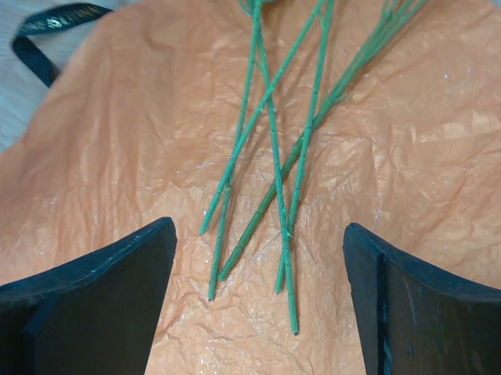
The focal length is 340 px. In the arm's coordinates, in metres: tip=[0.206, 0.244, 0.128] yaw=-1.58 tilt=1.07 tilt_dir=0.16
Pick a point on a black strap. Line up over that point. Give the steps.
Black strap: at (63, 17)
Where the gripper would land: (311, 232)
Error right in the image ≈ -0.270 m
Error up in the image ≈ 0.242 m
Image right, in the arm's axes = (cos(yaw), sin(yaw)) = (cos(-1.58), sin(-1.58)) = (-0.009, -1.000)
Image up, in the arm's axes = (-sin(yaw), cos(yaw)) = (1.000, -0.009)
Move = error right × image right + error up × image up = -0.270 × (-0.009, -1.000) + 0.242 × (1.000, -0.009) = (0.244, 0.268) m
New position = tip + move = (0.206, 0.244) + (0.244, 0.268) = (0.450, 0.512) m
Distance to move = √(0.244² + 0.268²) = 0.362 m
Lined up before moving (within 0.02 m)? 0.362 ≥ 0.02, so no
